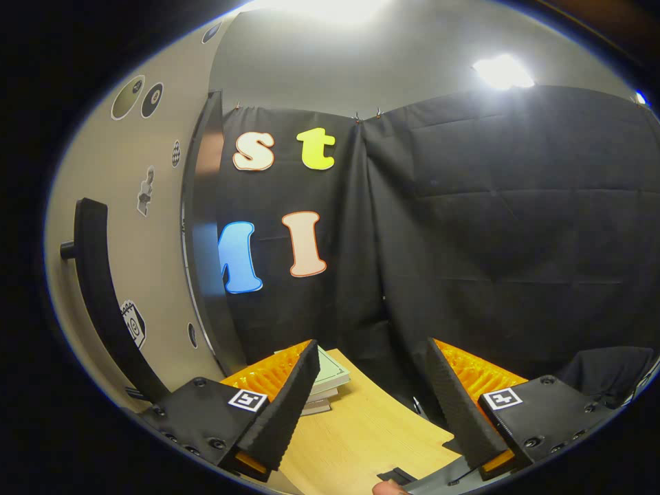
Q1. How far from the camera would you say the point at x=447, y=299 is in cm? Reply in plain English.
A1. Seen from the camera, the point at x=447, y=299 lies at a depth of 72.6 cm.

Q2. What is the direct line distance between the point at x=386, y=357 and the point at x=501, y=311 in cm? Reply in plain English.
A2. distance from the point at x=386, y=357 to the point at x=501, y=311 is roughly 62.0 cm

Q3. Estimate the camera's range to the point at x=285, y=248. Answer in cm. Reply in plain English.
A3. In this image, the depth of the point at x=285, y=248 is roughly 86.9 cm.

